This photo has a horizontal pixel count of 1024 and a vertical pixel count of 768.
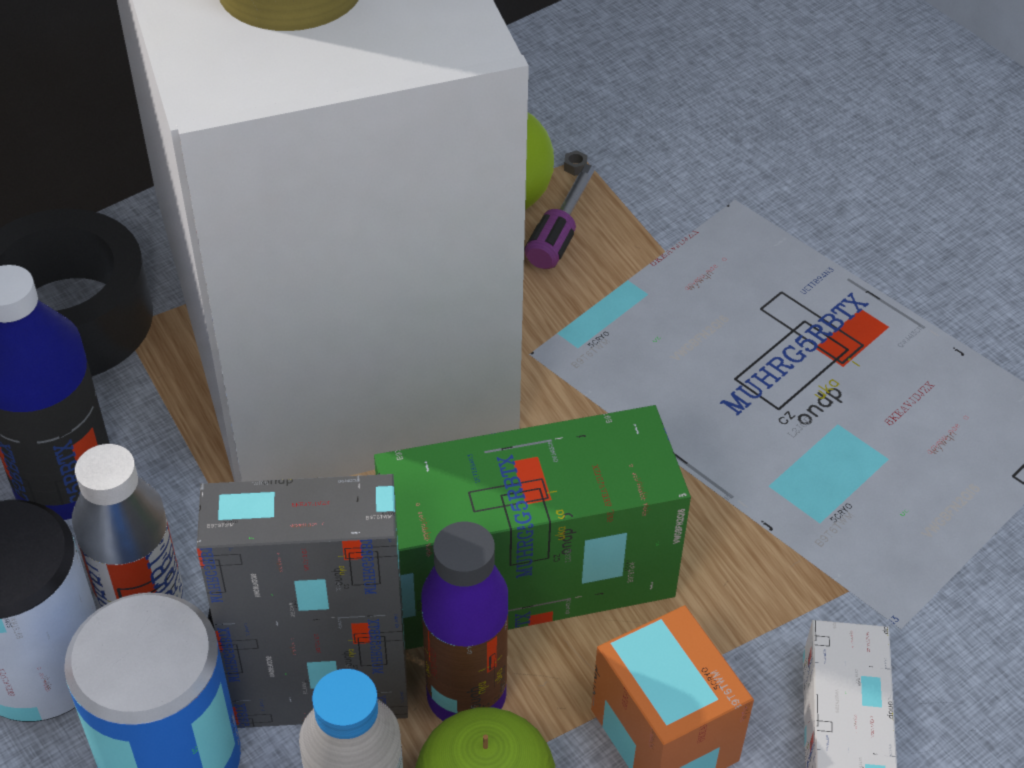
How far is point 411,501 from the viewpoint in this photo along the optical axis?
88.8 centimetres

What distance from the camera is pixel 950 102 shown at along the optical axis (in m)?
1.262

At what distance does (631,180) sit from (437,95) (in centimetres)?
39.8

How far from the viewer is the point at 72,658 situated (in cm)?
80.9

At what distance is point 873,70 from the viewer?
1286 mm

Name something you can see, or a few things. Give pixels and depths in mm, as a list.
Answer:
- screwdriver (556, 227): 1130 mm
- nut (572, 160): 1209 mm

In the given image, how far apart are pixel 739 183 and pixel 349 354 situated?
38.5 centimetres

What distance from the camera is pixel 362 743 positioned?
0.785 meters

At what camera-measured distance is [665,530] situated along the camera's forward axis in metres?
0.912

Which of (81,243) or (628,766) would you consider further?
(81,243)

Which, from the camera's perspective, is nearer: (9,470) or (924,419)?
(9,470)

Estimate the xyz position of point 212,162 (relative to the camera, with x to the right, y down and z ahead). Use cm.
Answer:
(-14.5, -10.7, 80.8)

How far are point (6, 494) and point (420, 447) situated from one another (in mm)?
276

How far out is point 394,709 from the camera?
0.904 meters

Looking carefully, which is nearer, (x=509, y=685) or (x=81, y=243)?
(x=509, y=685)

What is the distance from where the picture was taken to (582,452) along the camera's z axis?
91.1 cm

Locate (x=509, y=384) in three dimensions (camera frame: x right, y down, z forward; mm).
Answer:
(-2, 0, 1006)

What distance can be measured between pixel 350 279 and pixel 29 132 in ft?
1.753
